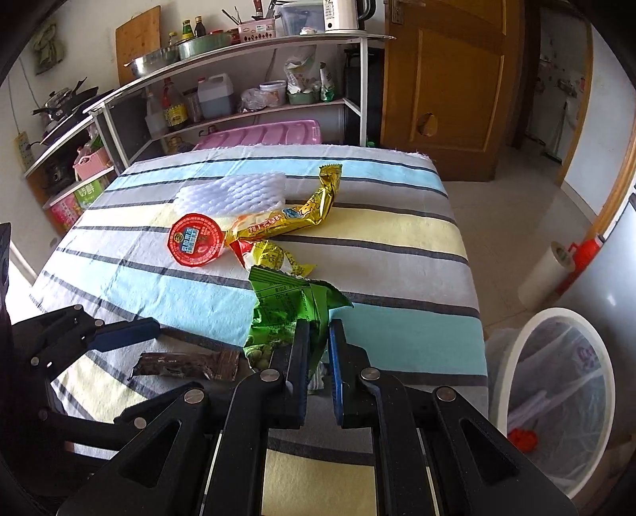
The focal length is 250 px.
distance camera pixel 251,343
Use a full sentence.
The estimated depth of pixel 251,343 from the camera is 0.117 meters.
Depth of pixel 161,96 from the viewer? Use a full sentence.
Looking through the camera, pixel 161,96 is about 0.756 meters away.
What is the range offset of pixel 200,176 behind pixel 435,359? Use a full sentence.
Relative to the camera, pixel 200,176 is deeper than pixel 435,359 by 0.164 meters.
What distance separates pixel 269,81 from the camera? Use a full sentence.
The depth of pixel 269,81 is 0.916 meters.
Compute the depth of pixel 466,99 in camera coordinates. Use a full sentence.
From where the picture was taken, pixel 466,99 is about 0.783 meters away.
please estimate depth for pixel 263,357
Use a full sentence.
From the viewpoint of this photo, pixel 263,357 is 0.113 meters away.
